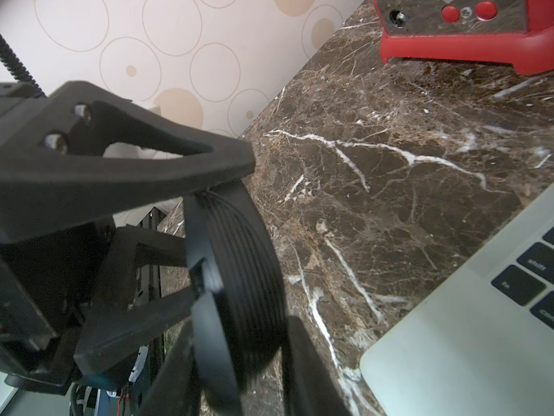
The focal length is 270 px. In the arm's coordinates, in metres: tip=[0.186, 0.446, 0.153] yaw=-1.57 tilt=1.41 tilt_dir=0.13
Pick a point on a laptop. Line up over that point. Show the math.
Laptop: pixel (508, 346)
Going straight down, the gripper lands: below the picture
Gap right in the picture ≈ 0.077 m
Gap up in the picture ≈ 0.018 m
Picture right, in the arm's axes = (cos(yaw), sin(yaw)) = (cos(-1.57), sin(-1.57)) = (0.001, -1.000)
Picture up, in the arm's axes = (-sin(yaw), cos(yaw)) = (1.000, 0.001)
Move = gap right * picture right + gap up * picture up = 0.077 * (0.001, -1.000) + 0.018 * (1.000, 0.001) = (0.018, -0.077) m
New position = tip + move = (0.186, 0.446) + (0.018, -0.077) = (0.204, 0.369) m
Distance to move = sqrt(0.018^2 + (-0.077)^2) = 0.079 m
Lined up before the move (within 0.02 m)? 0.079 >= 0.02, so no
